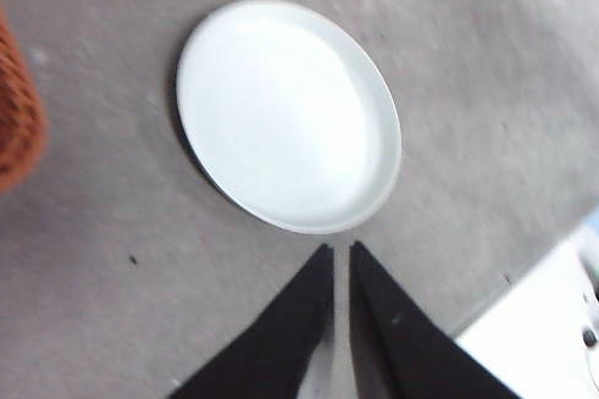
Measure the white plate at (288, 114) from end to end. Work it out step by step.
True span ≈ 18.6 cm
Edge pixels: (218, 11), (359, 222)
Apparent span = sqrt((359 - 218)^2 + (222 - 11)^2) = 254 px
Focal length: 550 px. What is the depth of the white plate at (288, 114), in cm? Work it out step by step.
Depth = focal length * true span / apparent span = 550 * 18.6 / 254 = 40.3 cm
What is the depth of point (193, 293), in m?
0.332
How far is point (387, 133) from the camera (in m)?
0.460
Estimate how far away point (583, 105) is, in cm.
68.7
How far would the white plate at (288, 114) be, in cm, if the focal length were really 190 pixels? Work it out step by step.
Depth = focal length * true span / apparent span = 190 * 18.6 / 254 = 13.9 cm
